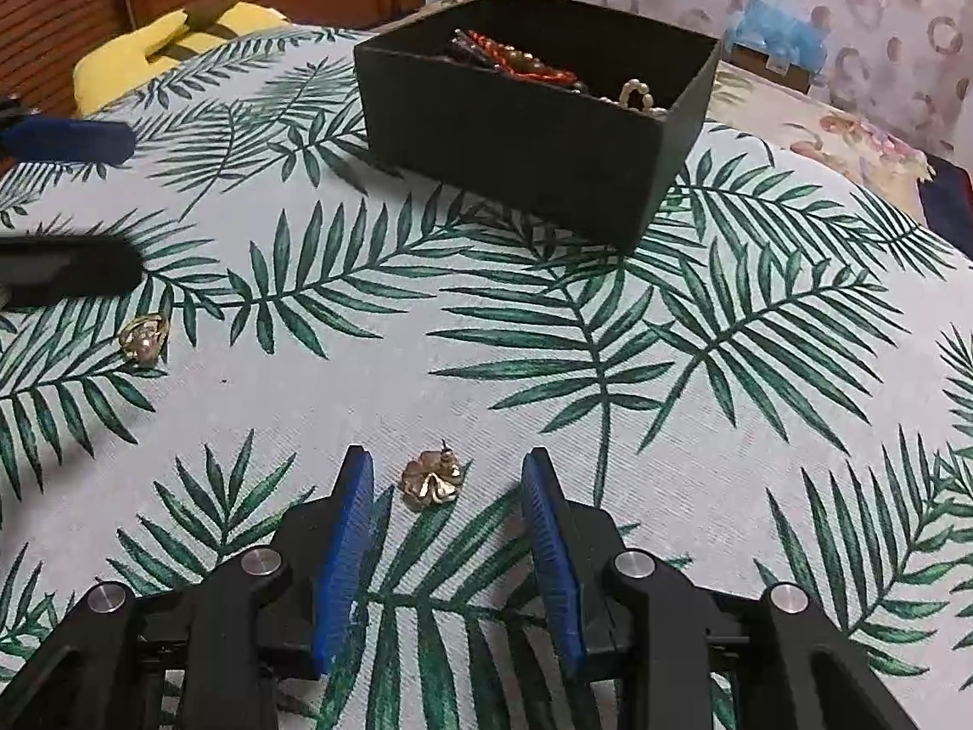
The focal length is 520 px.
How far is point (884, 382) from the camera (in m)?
0.14
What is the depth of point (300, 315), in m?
0.17
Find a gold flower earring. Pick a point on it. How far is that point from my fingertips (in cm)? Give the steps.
Where the fingertips would meet: at (451, 479), depth: about 12.9 cm
Gold flower earring: at (431, 480), depth: about 12.9 cm
Ahead = object depth - fingertip depth = 12.9 - 12.9 = 0.0 cm
Right of the fingertips: about -0.5 cm
Down from the fingertips: about 0.0 cm
Total distance = sqrt(ahead^2 + right^2 + down^2) = sqrt(0.0^2 + (-0.5)^2 + 0.0^2) = 0.5 cm
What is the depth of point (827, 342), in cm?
15.5
